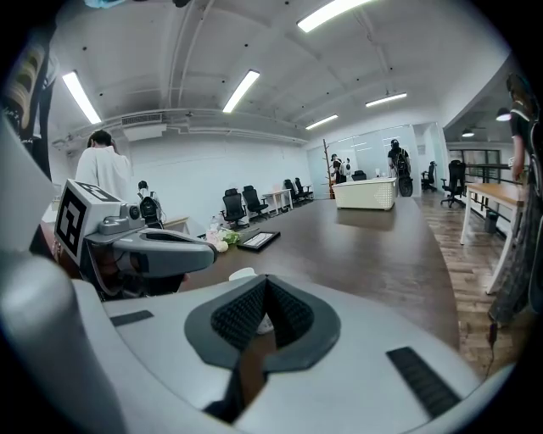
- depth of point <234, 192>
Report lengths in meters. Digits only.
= 3.485
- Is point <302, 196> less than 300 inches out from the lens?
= yes
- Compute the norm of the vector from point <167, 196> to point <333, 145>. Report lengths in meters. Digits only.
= 5.991
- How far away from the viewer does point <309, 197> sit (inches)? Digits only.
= 214.7
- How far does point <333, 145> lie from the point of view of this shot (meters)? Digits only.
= 4.561
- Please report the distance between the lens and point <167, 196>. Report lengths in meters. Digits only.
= 2.792
